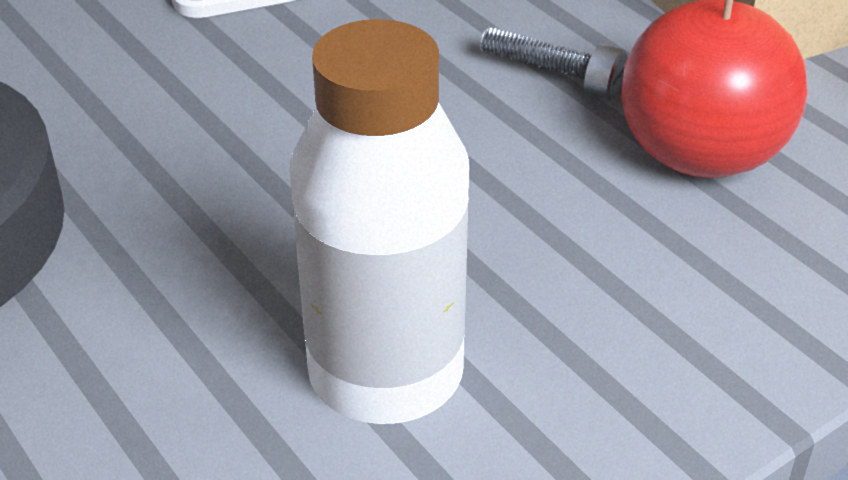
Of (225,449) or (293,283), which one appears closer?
(225,449)

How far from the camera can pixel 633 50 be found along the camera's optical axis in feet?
1.404

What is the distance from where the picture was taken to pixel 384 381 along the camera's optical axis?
1.145ft

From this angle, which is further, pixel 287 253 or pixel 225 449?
pixel 287 253

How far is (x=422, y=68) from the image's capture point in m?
0.301

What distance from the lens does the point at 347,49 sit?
307 millimetres

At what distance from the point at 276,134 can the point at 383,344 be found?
143mm

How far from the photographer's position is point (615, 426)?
1.181ft

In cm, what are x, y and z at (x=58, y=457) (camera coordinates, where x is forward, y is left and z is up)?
(35.2, 9.9, -5.9)

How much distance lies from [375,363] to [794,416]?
119mm

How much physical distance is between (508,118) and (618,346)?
4.55 inches

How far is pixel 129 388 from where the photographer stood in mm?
371

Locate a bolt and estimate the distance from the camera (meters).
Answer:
(568, 62), 0.472 meters

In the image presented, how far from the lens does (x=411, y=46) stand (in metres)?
0.308

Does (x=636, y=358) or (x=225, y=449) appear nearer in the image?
(x=225, y=449)

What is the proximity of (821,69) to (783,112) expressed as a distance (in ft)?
0.296

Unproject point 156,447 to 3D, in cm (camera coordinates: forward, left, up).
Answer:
(35.5, 7.3, -5.7)

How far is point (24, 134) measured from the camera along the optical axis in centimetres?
40.2
